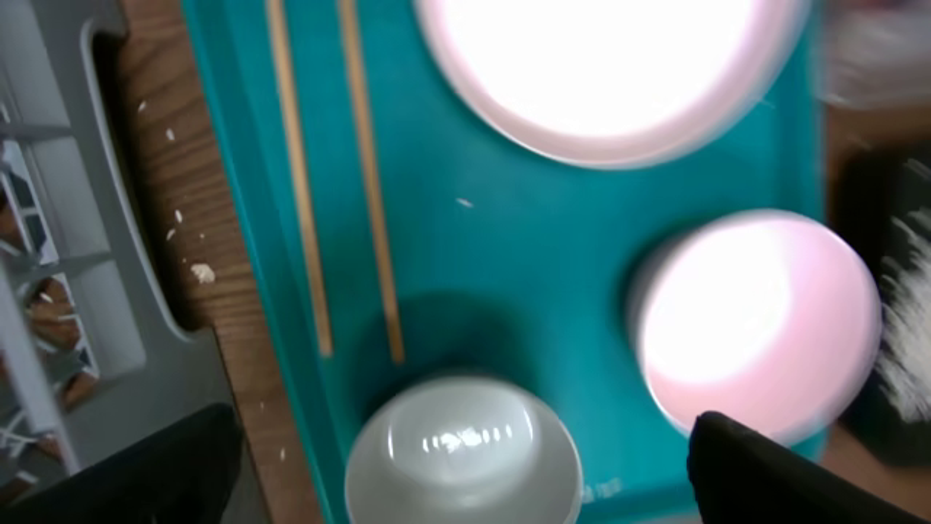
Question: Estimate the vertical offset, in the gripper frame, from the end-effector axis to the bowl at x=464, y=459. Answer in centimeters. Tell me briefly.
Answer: Go 15.8 centimeters down.

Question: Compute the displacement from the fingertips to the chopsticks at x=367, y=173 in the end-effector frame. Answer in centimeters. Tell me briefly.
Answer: Looks like 5.2 centimeters left, 0.5 centimeters up and 17.2 centimeters forward.

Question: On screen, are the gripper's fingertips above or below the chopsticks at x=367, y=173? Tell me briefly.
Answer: The gripper's fingertips appear below the chopsticks at x=367, y=173 in the image.

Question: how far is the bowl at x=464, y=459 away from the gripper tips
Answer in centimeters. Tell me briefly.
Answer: It measures 20.6 centimeters.

